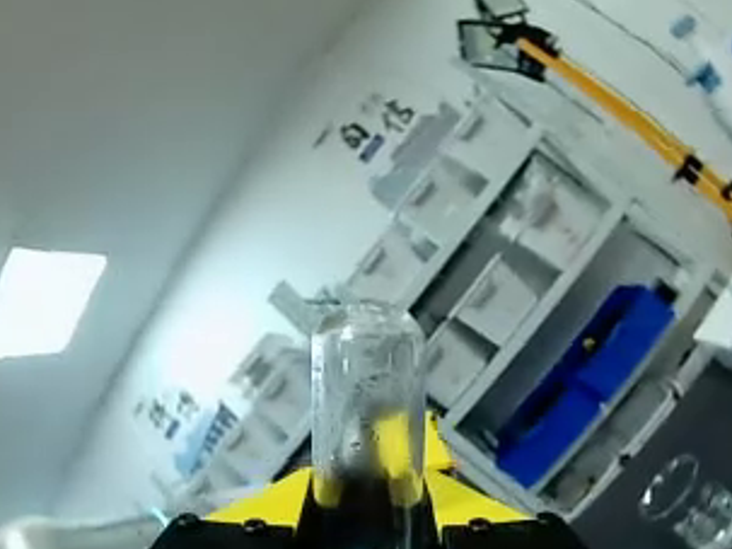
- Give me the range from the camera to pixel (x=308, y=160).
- 263.1 centimeters
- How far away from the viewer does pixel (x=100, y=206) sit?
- 208.4 centimeters
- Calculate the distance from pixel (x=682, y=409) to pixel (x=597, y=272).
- 173.9 centimeters
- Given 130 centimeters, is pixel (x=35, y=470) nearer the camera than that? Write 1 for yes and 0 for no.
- 0
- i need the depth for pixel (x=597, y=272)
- 218.6 centimeters
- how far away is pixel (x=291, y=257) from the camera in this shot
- 263.5 centimeters
